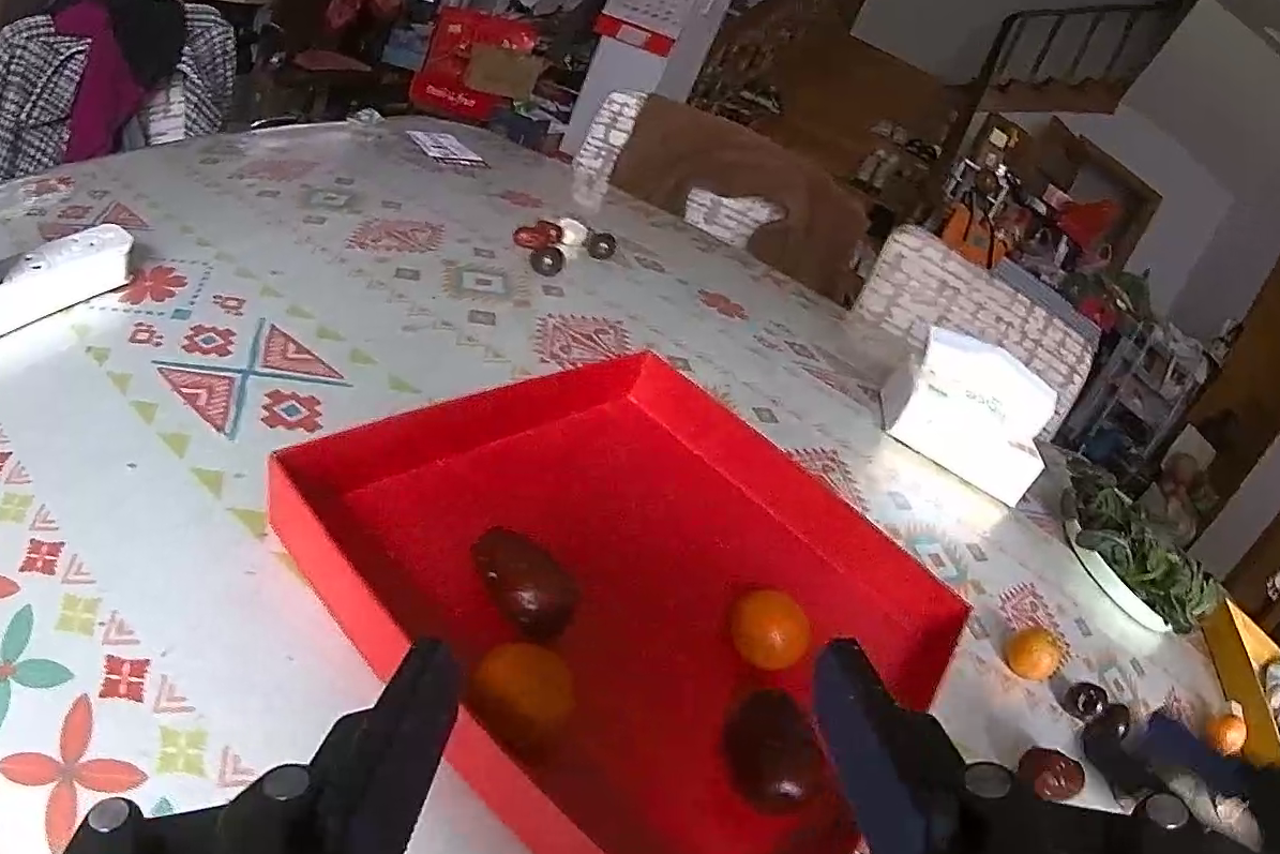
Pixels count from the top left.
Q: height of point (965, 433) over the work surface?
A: Approx. 39 millimetres.
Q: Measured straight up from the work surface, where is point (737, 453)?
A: Approx. 20 millimetres.
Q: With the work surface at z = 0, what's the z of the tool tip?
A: Approx. 96 millimetres.
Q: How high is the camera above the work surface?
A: Approx. 197 millimetres.
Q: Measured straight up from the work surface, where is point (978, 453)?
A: Approx. 30 millimetres.
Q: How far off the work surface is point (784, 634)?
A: Approx. 27 millimetres.
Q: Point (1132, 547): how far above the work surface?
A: Approx. 41 millimetres.
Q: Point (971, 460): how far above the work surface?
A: Approx. 23 millimetres.
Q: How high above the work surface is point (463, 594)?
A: Approx. 0 millimetres.
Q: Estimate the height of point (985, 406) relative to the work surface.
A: Approx. 62 millimetres.
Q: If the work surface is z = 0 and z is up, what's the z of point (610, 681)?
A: Approx. 0 millimetres.
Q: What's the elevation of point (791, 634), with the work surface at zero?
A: Approx. 27 millimetres.
